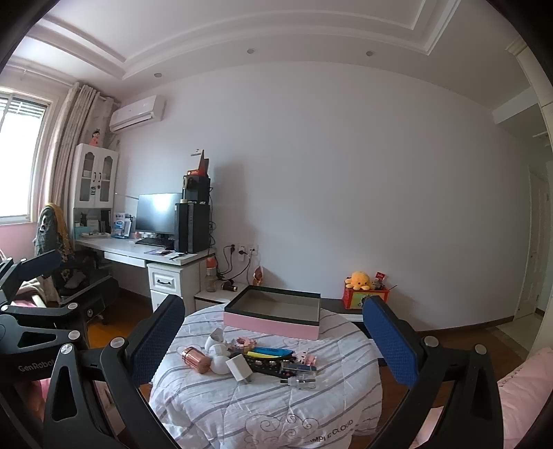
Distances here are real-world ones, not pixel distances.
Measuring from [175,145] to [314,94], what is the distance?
138.4cm

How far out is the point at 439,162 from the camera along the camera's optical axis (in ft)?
4.556

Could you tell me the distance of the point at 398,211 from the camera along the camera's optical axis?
1497 mm

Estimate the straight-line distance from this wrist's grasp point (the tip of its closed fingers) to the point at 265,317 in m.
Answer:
0.470

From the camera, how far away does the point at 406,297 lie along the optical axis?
1515mm

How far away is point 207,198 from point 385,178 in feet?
4.753

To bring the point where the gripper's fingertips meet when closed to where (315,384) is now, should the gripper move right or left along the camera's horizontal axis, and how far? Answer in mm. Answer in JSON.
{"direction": "right", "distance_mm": 86}

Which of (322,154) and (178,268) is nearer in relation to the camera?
(178,268)

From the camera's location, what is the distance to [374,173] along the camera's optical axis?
1.518 metres

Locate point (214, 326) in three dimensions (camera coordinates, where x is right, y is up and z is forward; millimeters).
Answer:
(-167, -262, 571)

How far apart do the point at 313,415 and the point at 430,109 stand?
2.389 metres

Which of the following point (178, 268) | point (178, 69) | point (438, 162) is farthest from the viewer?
point (178, 69)

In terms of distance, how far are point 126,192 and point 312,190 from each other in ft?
6.501

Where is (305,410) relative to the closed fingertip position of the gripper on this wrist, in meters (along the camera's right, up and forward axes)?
(0.057, -0.267, 0.149)

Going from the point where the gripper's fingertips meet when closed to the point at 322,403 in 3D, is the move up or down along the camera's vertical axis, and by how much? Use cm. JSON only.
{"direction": "down", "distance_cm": 26.8}

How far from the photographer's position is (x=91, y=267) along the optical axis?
1576mm

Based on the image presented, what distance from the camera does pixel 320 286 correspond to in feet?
5.385

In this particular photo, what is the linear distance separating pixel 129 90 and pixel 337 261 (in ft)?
10.017

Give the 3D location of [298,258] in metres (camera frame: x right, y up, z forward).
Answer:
(0.205, -0.174, 1.657)

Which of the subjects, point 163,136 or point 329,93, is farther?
point 163,136

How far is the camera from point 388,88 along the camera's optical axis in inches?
55.73

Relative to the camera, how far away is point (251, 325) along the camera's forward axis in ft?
1.864

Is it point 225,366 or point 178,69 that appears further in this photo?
point 178,69

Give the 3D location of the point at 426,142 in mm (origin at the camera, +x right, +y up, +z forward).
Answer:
(1385, 842, 1401)

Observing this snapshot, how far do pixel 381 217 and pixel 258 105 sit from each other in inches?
55.96

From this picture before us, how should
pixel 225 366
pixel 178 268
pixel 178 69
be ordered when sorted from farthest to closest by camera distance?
1. pixel 178 69
2. pixel 178 268
3. pixel 225 366

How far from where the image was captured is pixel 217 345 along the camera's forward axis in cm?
40.3
